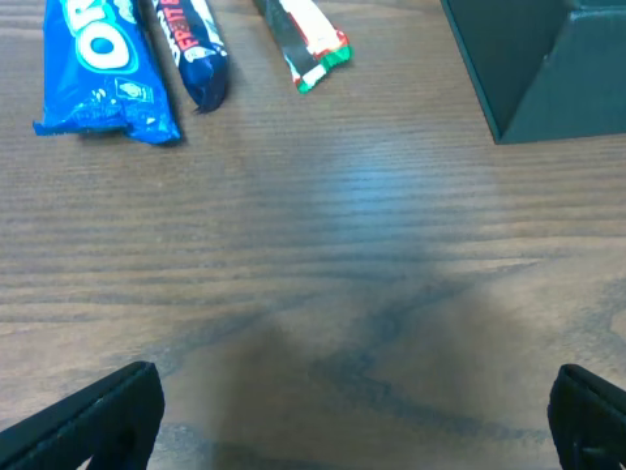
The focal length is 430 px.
I'm wondering how far the dark blue bar @ (194, 54) is from the blue Oreo pack @ (103, 65). (Unit: inches)
The distance is about 1.7 inches.
please estimate depth for the green bar @ (312, 41)
(Unit: inches)
9.1 inches, roughly.
Estimate how far from the lens the surface at (586, 35) is. (Unit: inches)
That's 5.9 inches.
From the camera, how far is the blue Oreo pack @ (103, 65), in inches?
Somewhere near 8.2 inches.
Give me the depth of the dark blue bar @ (194, 54). (Unit: inches)
Its depth is about 8.5 inches.
Distance of the surface at (444, 178) from the lens, in inches?
Maybe 8.4 inches.
